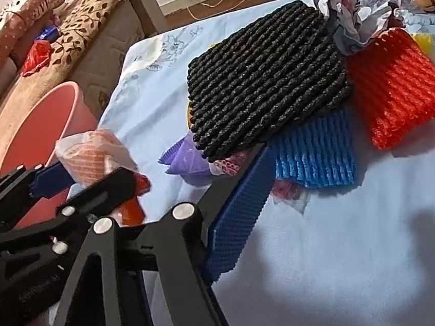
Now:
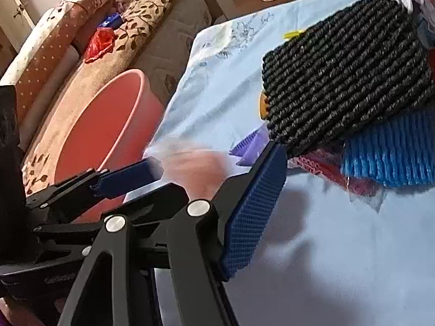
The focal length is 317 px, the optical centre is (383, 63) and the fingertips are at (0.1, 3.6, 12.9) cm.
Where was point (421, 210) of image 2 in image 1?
[345, 210]
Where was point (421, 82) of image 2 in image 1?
[335, 83]
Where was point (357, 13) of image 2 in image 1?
[276, 20]
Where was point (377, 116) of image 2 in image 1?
[294, 117]
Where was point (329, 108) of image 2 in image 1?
[248, 110]
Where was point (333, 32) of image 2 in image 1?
[254, 38]
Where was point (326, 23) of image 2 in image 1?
[247, 30]
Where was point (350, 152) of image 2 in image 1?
[271, 153]
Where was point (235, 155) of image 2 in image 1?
[165, 163]
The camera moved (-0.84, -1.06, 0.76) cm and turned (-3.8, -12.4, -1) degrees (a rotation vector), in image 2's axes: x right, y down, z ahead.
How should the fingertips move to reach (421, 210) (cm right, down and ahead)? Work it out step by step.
Same point in image 1: (345, 210)
Lens distortion: large, but it mostly cancels out here
Corrected for the turn = (345, 210) rotated by (3.8, 12.4, 1) degrees = (412, 185)
Disparity in y = 185 - 210 = -25 px
Pixels from centre = 185 - 63 = 122 px
Depth = (focal length · move down - pixels from centre · move ahead) / disparity = (317 · (-1.06) - 122 · 0.76) / (-25) = (-336.02 - 92.72) / (-25) = -428.74 / (-25) = 17.1 cm
Right of the camera ≈ 2.3 cm
Down from the camera ≈ 8.6 cm
Offset = (right, down, depth) - fingertips = (2.3, 8.6, 17.1) - (0.1, 3.6, 12.9) = (2.2, 5.0, 4.2) cm
Would the fingertips close on that exact spot? no
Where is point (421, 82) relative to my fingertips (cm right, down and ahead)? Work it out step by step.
Same point in image 1: (335, 83)
Lens distortion: small
Corrected for the turn = (335, 83) rotated by (3.8, 12.4, 1) degrees = (404, 62)
Disparity in y = 62 - 82 = -20 px
Pixels from centre = 62 - 63 = -1 px
Depth = (focal length · move down - pixels from centre · move ahead) / disparity = (317 · (-1.06) - (-1) · 0.76) / (-20) = (-336.02 - (-0.76)) / (-20) = -335.26 / (-20) = 16.8 cm
Right of the camera = (x - centre x) · depth / focal length = (421 - 383) · 16.8 / 317 = 2.0 cm
Down from the camera = (y - centre y) · depth / focal length = (82 - 63) · 16.8 / 317 = 1.0 cm
Offset = (right, down, depth) - fingertips = (2.0, 1.0, 16.8) - (0.1, 3.6, 12.9) = (1.9, -2.6, 3.9) cm
Would the fingertips close on that exact spot? no
